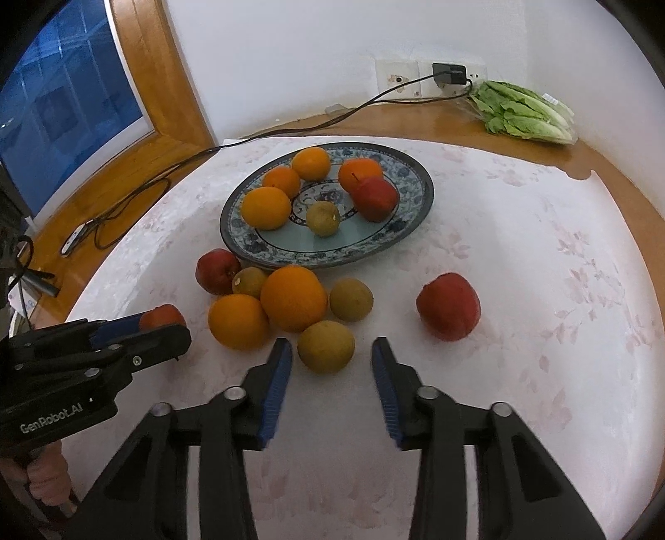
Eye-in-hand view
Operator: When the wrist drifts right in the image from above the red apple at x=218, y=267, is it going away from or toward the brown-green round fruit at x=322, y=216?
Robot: toward
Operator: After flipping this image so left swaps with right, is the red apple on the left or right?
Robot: right
